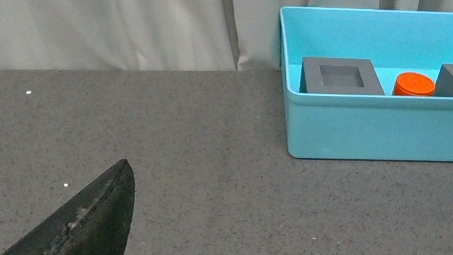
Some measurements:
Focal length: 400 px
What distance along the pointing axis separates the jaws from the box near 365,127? approximately 29.0 centimetres
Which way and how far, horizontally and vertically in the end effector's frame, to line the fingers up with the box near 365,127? right by 11.1 centimetres and down by 18.7 centimetres
